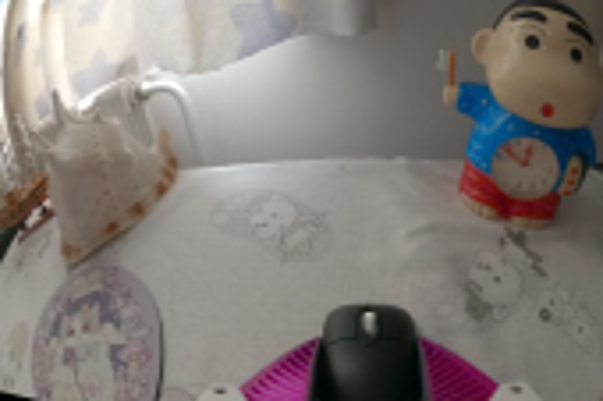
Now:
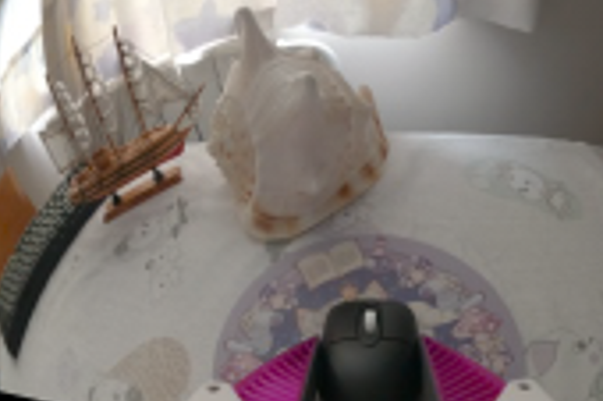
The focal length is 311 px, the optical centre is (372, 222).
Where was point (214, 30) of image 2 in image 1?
[103, 77]
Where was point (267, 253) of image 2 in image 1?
[66, 274]
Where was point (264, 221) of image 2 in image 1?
[66, 249]
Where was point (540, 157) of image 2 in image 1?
[317, 183]
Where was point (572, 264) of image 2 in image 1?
[262, 317]
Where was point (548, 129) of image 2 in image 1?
[422, 146]
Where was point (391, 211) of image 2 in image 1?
[135, 246]
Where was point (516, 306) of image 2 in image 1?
[172, 349]
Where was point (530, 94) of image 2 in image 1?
[392, 108]
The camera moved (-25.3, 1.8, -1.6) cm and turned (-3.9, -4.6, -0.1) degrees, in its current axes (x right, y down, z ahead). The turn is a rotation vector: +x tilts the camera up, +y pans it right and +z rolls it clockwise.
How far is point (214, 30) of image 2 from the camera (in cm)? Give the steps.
Same point in image 1: (103, 77)
Lens distortion: too large to triangulate
Estimated depth ≈ 44.4 cm
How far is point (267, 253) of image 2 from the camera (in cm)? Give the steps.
Same point in image 1: (66, 274)
Lens distortion: too large to triangulate
Estimated depth ≈ 26.2 cm
